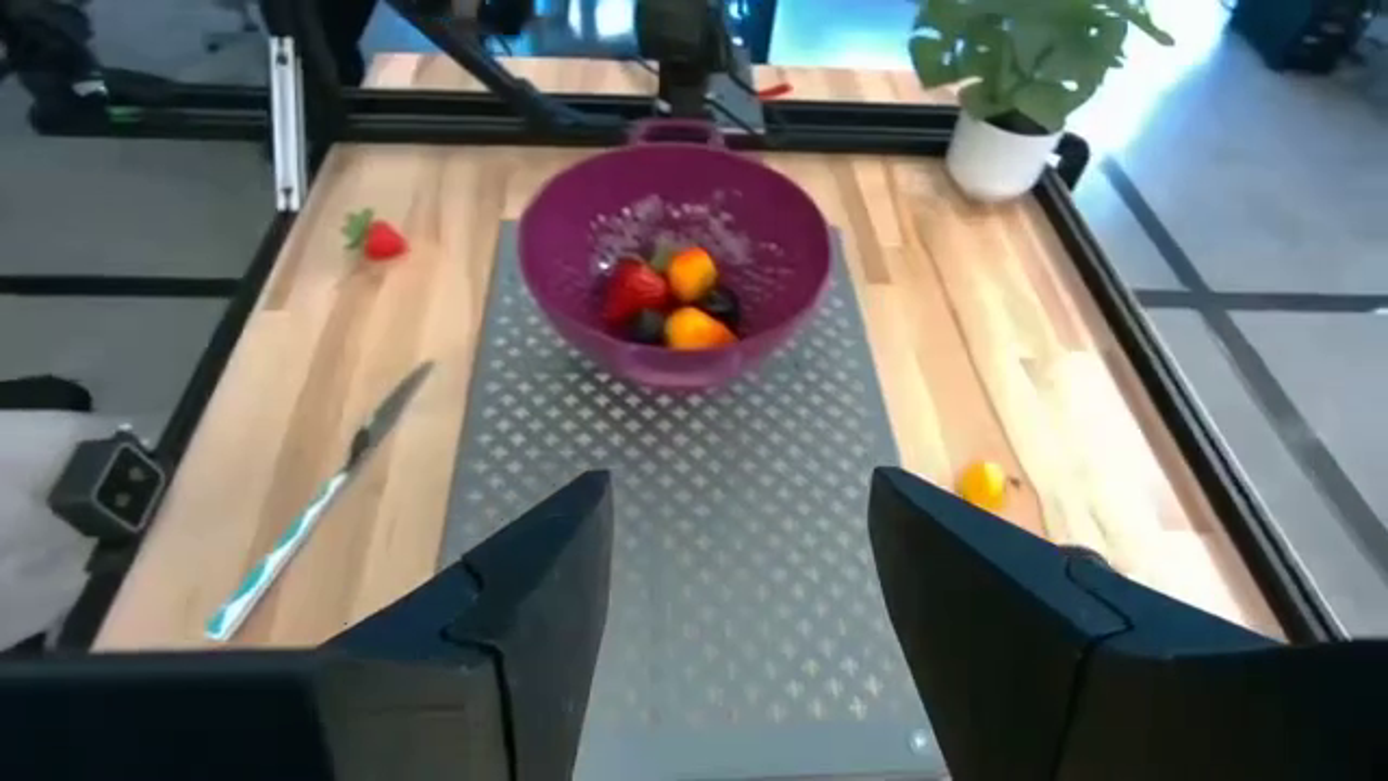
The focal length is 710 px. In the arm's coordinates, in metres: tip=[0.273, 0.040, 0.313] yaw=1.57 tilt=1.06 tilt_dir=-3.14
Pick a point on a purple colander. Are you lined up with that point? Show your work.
Purple colander: at (677, 191)
Where the gripper would land if it went straight down: below the picture
Gap right in the picture ≈ -0.019 m
Gap up in the picture ≈ 0.276 m
Picture right, in the arm's axes = (cos(yaw), sin(yaw)) = (cos(1.57), sin(1.57)) = (0.001, 1.000)
Picture up, in the arm's axes = (-sin(yaw), cos(yaw)) = (-1.000, 0.001)
Move = gap right × picture right + gap up × picture up = -0.019 × (0.001, 1.000) + 0.276 × (-1.000, 0.001) = (-0.276, -0.019) m
Target = tip + move = (0.273, 0.040) + (-0.276, -0.019) = (-0.003, 0.021) m
Length of the move = √((-0.276)² + (-0.019)²) = 0.277 m
Lined up (within 0.02 m)? 0.277 ≥ 0.02, so no
